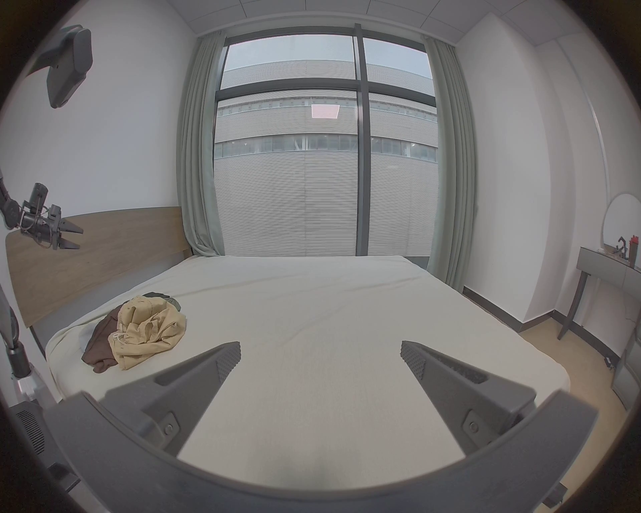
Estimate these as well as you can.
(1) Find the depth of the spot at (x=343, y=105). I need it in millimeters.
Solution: It's about 1283 mm away.
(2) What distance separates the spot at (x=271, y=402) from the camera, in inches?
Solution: I'd estimate 12.0 in.
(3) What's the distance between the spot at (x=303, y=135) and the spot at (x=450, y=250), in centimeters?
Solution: Somewhere around 169.6 cm.
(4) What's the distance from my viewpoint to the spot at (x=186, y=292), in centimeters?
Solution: 75.2 cm or so.
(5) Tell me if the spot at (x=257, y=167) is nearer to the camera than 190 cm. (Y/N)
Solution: Y
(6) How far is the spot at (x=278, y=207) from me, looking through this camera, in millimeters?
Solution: Around 1492 mm.
